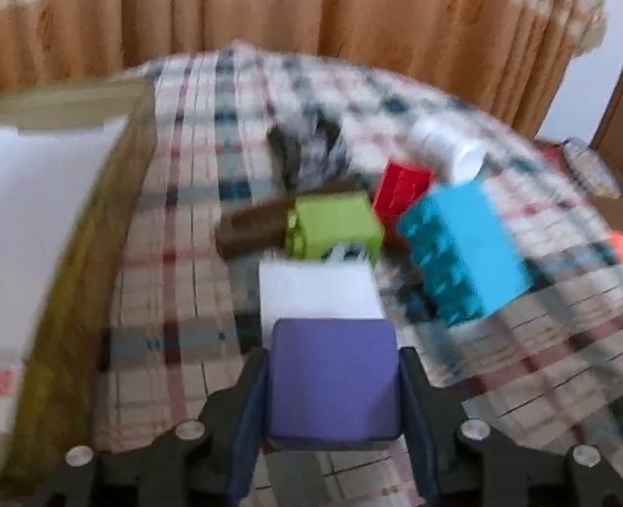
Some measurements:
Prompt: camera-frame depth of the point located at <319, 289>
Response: ~16.4 cm

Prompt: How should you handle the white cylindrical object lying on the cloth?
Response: Grip it gently so it doesn't roll.

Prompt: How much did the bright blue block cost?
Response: I can't tell from what I see.

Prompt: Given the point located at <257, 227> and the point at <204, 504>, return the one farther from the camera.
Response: the point located at <257, 227>

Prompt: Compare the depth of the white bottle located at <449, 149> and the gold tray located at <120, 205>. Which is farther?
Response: the white bottle

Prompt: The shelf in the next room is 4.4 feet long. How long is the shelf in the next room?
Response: 4.4 feet.

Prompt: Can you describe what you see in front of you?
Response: I see a surface covered with a plaid cloth, with a cluster of small colourful objects on it, including green, red and bright blue ones. A purple block is between my gripper's jaws, a box-like frame with a white inside is on the left, and orange-brown curtains hang behind.

